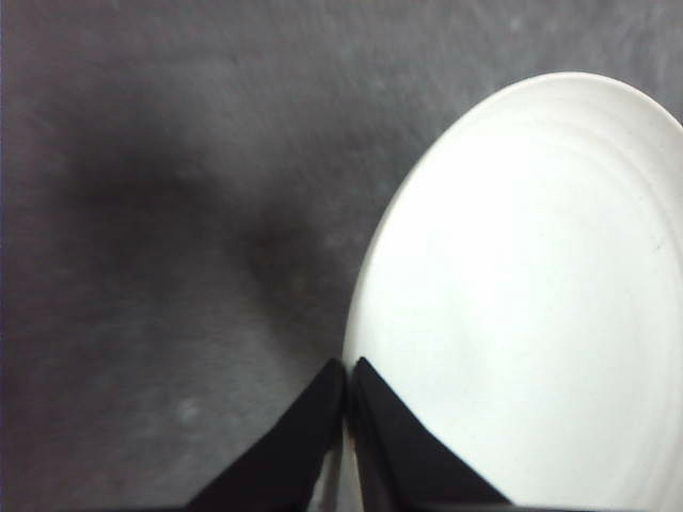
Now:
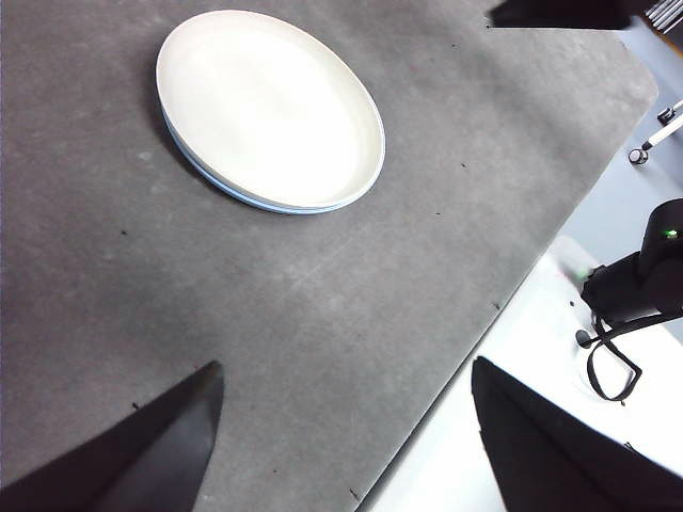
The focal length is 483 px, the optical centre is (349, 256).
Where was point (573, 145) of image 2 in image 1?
out of view
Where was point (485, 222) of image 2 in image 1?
out of view
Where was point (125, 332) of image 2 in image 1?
out of view
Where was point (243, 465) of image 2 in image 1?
out of view
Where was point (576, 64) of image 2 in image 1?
out of view
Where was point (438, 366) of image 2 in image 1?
out of view
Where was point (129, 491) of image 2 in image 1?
on the gripper
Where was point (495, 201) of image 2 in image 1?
out of view
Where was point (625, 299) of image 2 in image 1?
out of view
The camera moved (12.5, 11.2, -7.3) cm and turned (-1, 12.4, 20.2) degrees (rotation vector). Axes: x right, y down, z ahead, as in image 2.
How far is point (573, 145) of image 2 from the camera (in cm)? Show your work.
Same point in image 1: out of view, so can't triangulate
Depth ≈ 63.0 cm
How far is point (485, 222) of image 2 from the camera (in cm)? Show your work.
Same point in image 1: out of view, so can't triangulate
Depth ≈ 50.5 cm
